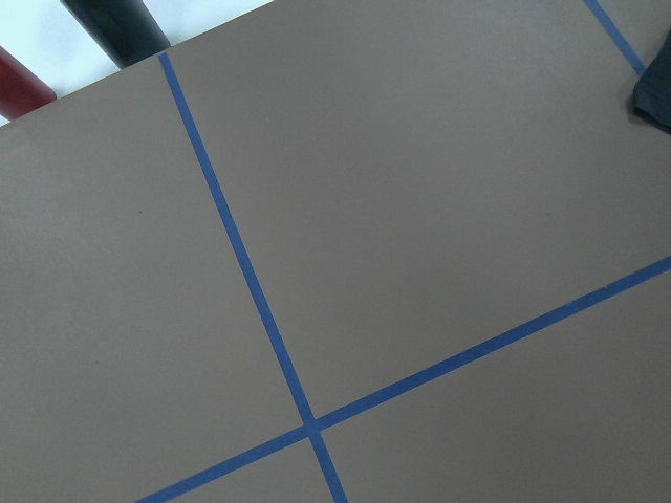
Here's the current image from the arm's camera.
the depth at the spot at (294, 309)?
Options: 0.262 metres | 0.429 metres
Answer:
0.429 metres
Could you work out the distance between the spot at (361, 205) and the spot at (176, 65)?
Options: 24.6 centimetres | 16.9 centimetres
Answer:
24.6 centimetres
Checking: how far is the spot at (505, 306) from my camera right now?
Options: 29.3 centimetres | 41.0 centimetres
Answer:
41.0 centimetres
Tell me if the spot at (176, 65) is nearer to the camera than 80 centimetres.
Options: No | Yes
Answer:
Yes
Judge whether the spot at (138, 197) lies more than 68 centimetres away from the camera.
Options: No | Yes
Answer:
No
